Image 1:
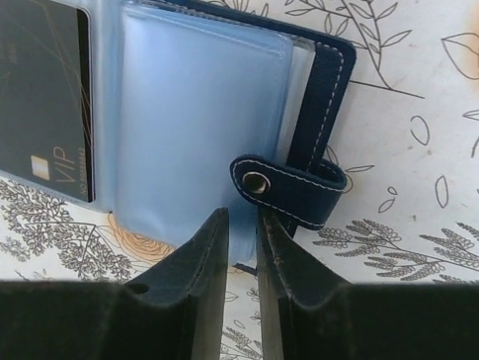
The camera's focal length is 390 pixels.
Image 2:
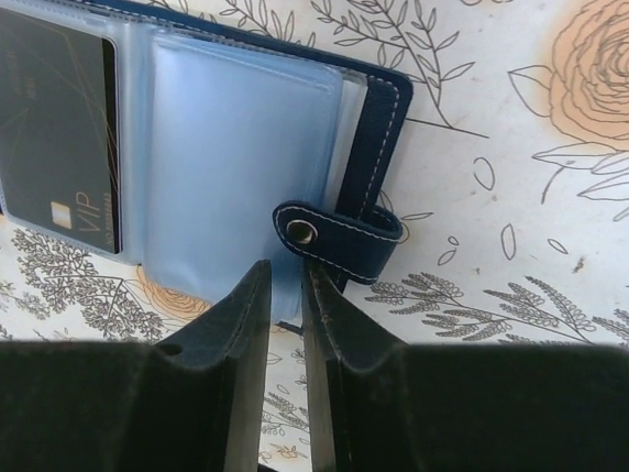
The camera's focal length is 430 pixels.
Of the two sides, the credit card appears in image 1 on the left.
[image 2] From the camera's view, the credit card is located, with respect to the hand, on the left.
